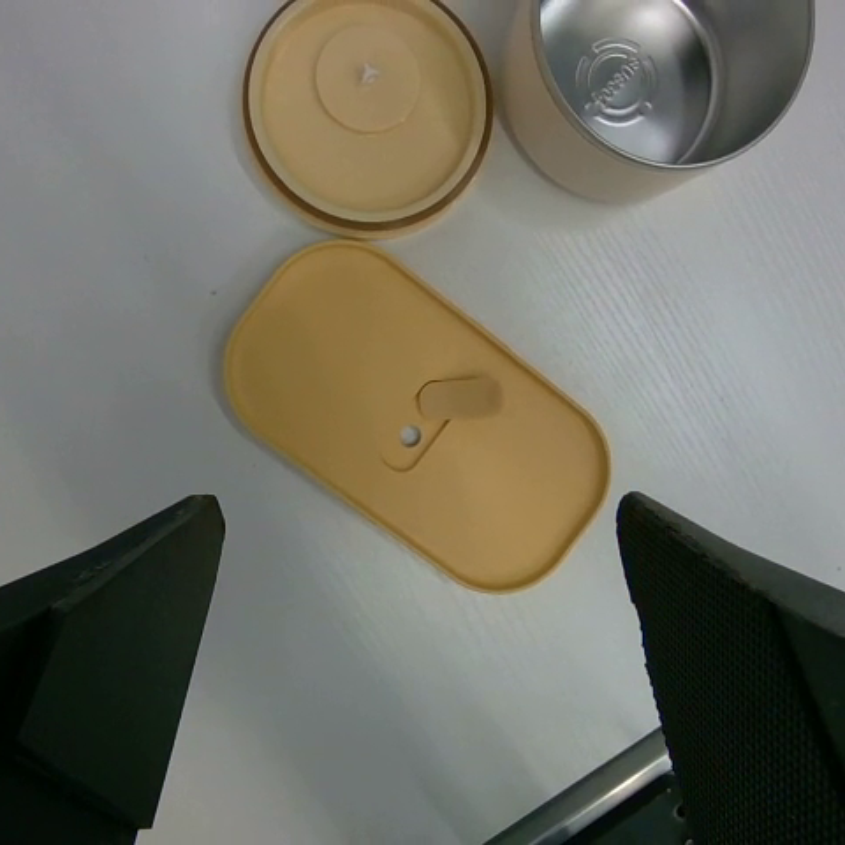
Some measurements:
Query: Is a rightward sweep from the image centre the one that risks meeting the steel bowl at (632, 95)?
Options: yes | no
Result: yes
Query: To centre the steel bowl at (632, 95), which direction would be counterproductive to pan, left or right?
Options: right | left
Result: left
